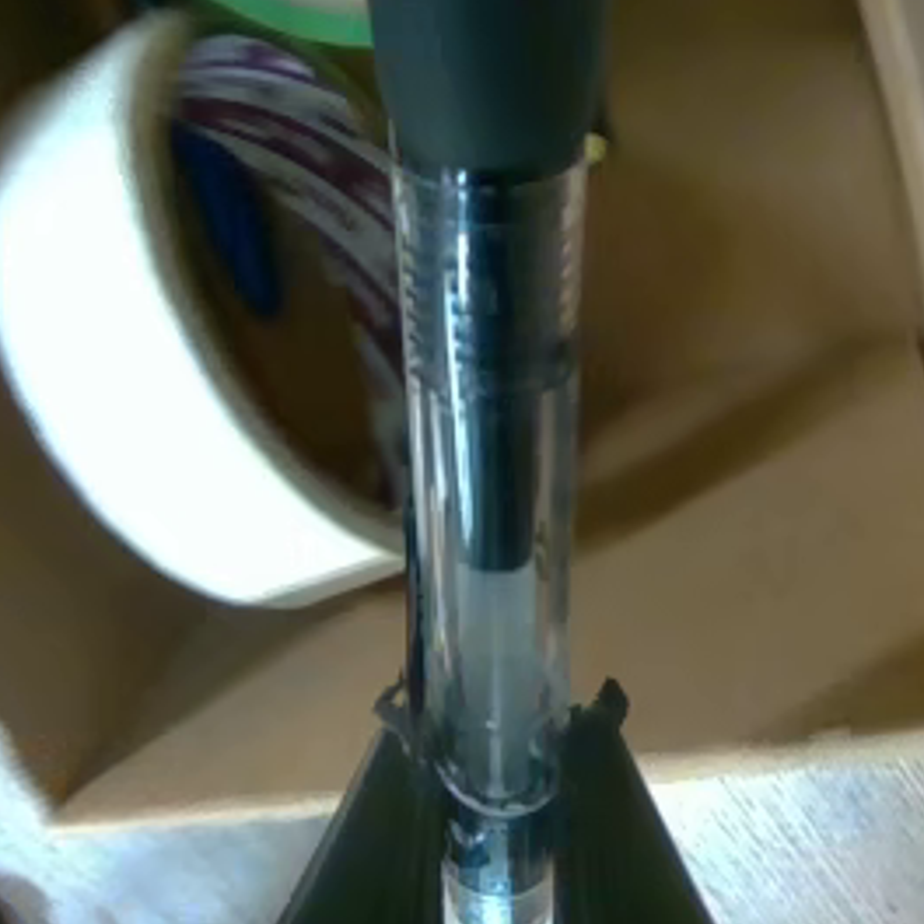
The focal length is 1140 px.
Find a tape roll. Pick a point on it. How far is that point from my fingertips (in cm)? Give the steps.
Where the fingertips would meet: at (501, 771), depth ≈ 9.5 cm
Tape roll: at (183, 467), depth ≈ 13.8 cm
Forward = object depth − fingertip depth = 13.8 − 9.5 = 4.3 cm
Right of the fingertips ≈ -3.9 cm
Down from the fingertips ≈ -2.1 cm
Total distance = √(forward² + right² + down²) = √(4.3² + (-3.9)² + (-2.1)²) = 6.2 cm
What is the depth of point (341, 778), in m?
0.15
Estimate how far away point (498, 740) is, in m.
0.08
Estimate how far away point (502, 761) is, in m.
0.08
